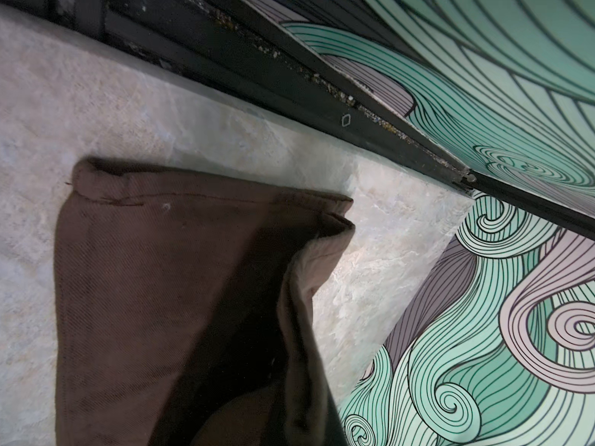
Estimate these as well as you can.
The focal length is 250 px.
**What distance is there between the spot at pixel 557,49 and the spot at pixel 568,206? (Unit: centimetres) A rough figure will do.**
Around 48 cm, point to point.

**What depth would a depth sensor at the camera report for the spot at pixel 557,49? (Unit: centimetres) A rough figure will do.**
Around 10 cm.

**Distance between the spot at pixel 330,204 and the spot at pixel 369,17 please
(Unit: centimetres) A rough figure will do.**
I'd say 13 cm.

